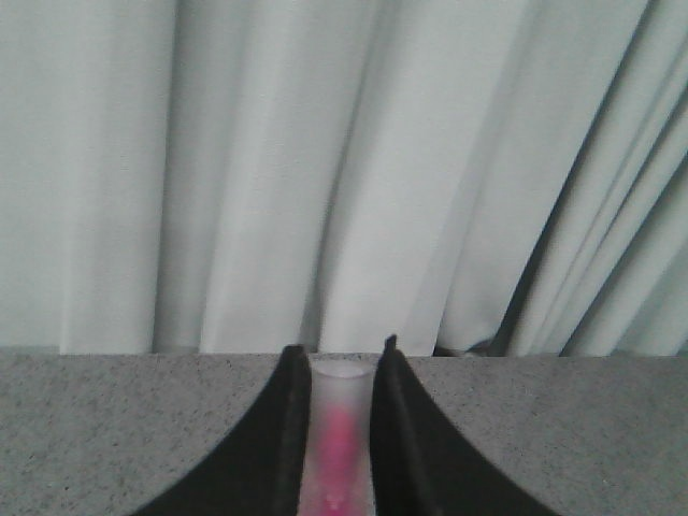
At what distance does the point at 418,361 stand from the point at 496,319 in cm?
13.4

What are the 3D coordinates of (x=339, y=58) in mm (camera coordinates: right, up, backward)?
(-4, 129, -384)

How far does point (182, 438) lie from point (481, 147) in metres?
0.321

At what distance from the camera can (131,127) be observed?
34.6cm

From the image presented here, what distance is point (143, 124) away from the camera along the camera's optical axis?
0.350m

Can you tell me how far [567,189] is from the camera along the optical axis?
1.763 feet

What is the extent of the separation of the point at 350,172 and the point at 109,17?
0.215m

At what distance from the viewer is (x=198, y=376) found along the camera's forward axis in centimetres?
44.8

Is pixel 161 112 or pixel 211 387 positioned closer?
pixel 161 112

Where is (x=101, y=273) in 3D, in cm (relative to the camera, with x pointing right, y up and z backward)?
(-18.0, -2.7, -39.5)

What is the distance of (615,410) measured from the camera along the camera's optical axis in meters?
0.557

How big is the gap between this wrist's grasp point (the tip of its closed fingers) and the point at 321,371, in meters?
0.045

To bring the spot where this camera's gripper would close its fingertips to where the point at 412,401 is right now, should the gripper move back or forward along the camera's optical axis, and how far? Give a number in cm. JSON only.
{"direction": "back", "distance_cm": 2.7}

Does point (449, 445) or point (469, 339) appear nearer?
point (449, 445)

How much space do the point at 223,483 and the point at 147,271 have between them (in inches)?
14.72

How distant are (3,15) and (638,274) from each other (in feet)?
2.091

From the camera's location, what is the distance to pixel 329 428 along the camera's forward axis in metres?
0.119

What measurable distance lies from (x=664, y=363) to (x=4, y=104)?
28.82 inches

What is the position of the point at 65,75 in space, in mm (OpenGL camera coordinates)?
(-168, 97, -322)

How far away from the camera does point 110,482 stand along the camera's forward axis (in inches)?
13.86

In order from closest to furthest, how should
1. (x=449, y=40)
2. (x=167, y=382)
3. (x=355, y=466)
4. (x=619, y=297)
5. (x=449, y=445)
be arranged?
(x=449, y=445) < (x=355, y=466) < (x=449, y=40) < (x=167, y=382) < (x=619, y=297)

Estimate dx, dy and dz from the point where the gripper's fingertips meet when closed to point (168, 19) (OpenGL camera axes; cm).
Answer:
(-10.7, 16.5, -21.0)

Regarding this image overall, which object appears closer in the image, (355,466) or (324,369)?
(355,466)

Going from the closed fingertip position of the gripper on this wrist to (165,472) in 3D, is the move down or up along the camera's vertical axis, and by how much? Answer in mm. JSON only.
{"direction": "down", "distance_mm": 129}

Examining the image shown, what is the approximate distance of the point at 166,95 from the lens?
0.352 meters

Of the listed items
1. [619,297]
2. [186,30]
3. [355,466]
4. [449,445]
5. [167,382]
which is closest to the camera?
[449,445]

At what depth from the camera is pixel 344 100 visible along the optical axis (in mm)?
410
